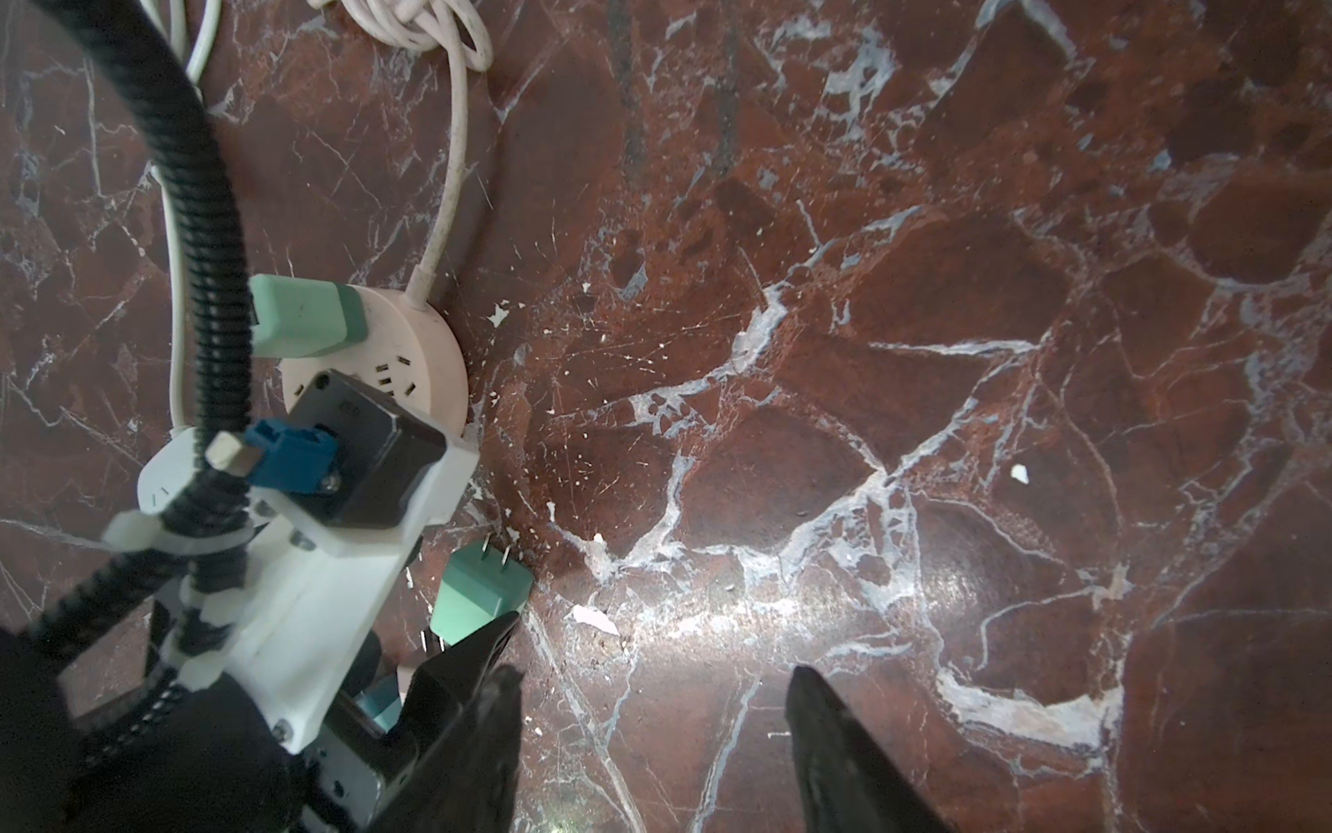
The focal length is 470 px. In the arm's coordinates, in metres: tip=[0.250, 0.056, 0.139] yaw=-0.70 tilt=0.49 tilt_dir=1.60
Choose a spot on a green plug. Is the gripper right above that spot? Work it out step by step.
Green plug: pixel (307, 316)
Going straight down, the gripper lands at: (738, 502)
Offset right in the image ≈ -0.179 m
Offset up in the image ≈ 0.081 m
Image right, in the arm's axes = (cos(yaw), sin(yaw)) = (cos(-0.70), sin(-0.70)) = (0.765, -0.644)
Image up, in the arm's axes = (-sin(yaw), cos(yaw)) = (0.644, 0.765)
Move = offset right × image right + offset up × image up = -0.179 × (0.765, -0.644) + 0.081 × (0.644, 0.765) = (-0.085, 0.177) m
Target = tip + move = (0.250, 0.056) + (-0.085, 0.177) = (0.165, 0.233) m
Length of the move = √((-0.085)² + 0.177²) = 0.196 m
Lined up (within 0.02 m)? 0.196 ≥ 0.02, so no
